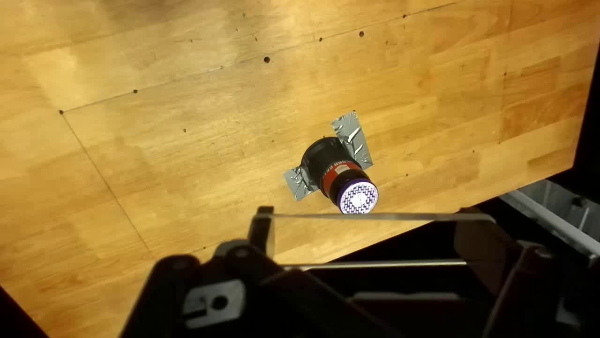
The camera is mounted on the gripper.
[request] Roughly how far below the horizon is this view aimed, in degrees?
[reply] 59°.
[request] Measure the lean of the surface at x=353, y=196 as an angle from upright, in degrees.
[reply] 84°.
